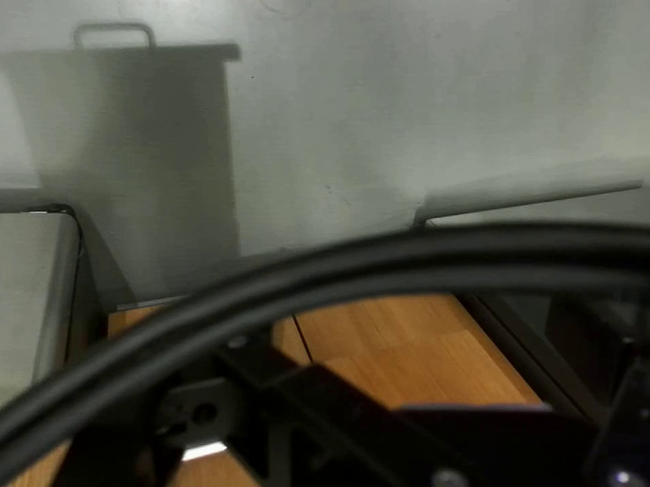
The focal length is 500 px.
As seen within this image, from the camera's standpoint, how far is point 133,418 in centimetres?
9.1

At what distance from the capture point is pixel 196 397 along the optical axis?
4.35 inches

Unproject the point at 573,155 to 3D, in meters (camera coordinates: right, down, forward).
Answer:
(0.647, -0.229, 1.293)

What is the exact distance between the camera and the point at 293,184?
3.522 feet

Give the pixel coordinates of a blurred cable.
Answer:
(503, 240)

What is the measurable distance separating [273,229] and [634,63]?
947 millimetres

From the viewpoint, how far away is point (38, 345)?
62.7cm

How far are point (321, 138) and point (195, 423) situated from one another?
0.961m

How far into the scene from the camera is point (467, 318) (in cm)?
99.5

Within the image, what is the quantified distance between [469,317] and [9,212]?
903 millimetres

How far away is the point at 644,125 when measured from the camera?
51.62 inches

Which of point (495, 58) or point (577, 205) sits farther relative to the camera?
point (577, 205)

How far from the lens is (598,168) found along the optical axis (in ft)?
4.423

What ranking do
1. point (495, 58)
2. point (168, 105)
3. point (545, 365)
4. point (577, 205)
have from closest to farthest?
point (545, 365) < point (168, 105) < point (495, 58) < point (577, 205)

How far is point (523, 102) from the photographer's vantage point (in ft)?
3.777

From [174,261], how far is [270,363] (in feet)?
3.357

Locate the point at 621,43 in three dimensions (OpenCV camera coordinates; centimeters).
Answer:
(68.5, -46.2, 114.4)

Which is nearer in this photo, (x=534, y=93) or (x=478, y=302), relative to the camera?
(x=478, y=302)
